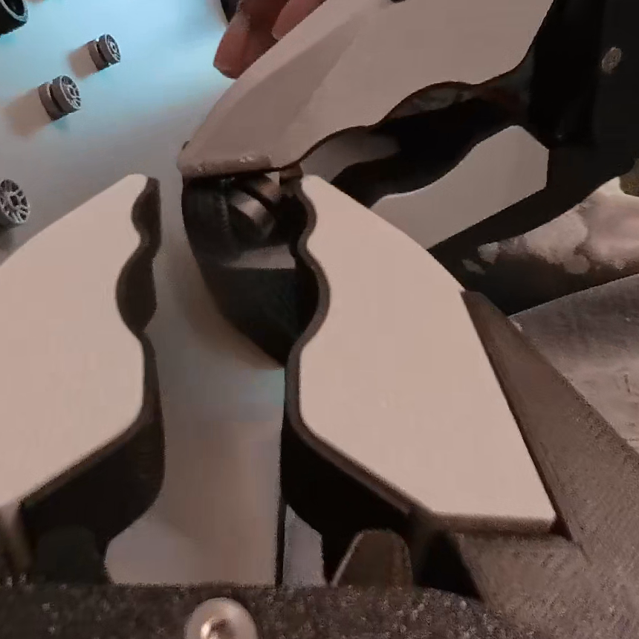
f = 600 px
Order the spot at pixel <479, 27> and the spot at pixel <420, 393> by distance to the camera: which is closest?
spot at pixel <420, 393>
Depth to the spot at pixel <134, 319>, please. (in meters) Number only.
0.100
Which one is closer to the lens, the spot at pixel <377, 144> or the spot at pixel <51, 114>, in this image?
spot at pixel <377, 144>
